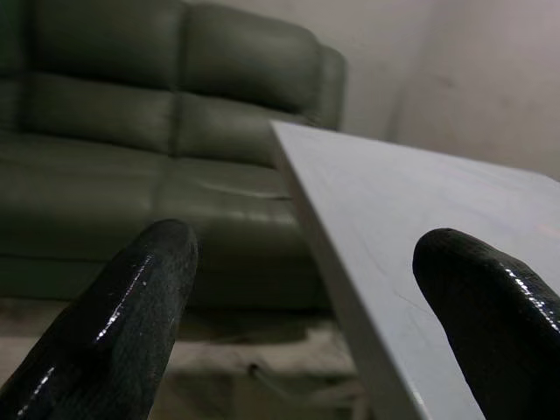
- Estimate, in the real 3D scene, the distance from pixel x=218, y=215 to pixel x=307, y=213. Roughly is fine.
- The direct distance between pixel x=218, y=215 and pixel x=307, y=213 works out to 53 cm.
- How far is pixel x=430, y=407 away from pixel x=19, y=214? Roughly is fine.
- Going straight from pixel x=430, y=407 to pixel x=19, y=214 covers 94 cm.
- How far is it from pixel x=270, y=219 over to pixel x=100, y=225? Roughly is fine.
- Going straight from pixel x=270, y=219 to pixel x=100, y=225 covers 43 cm.
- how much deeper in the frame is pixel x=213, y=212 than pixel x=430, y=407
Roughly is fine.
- Subtracting the depth of pixel x=430, y=407 from that of pixel x=213, y=212 gives 73 cm.
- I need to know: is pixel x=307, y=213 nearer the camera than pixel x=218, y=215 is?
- Yes.
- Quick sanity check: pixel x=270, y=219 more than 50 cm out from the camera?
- Yes.
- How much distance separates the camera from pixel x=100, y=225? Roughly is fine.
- Pixel x=100, y=225 is at a depth of 86 cm.
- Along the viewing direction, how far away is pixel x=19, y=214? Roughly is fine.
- The distance from the camera to pixel x=19, y=214 is 82 cm.
